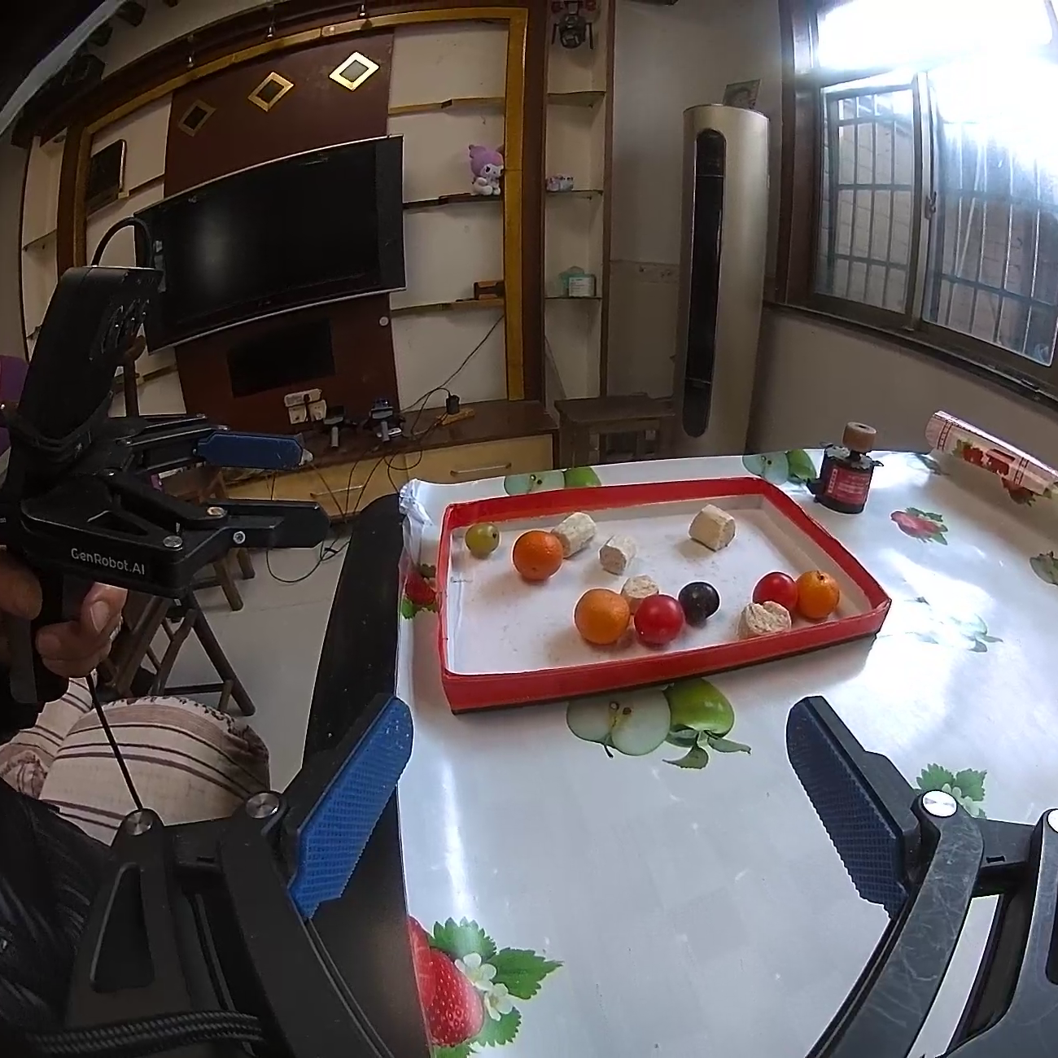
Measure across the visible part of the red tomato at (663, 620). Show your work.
Real size ≈ 3.1 cm
Edge pixels: (633, 620), (684, 620)
Apparent size = 684 - 633 = 51 px
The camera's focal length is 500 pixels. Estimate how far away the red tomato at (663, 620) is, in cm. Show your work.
Distance = focal length × real size / apparent size = 500 × 3.1 / 51 = 30.4 cm
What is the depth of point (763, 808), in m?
0.216
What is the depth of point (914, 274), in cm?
129.9
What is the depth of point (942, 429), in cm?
53.7
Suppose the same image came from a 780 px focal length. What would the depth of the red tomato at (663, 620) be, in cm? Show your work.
Distance = focal length × real size / apparent size = 780 × 3.1 / 51 = 47.4 cm
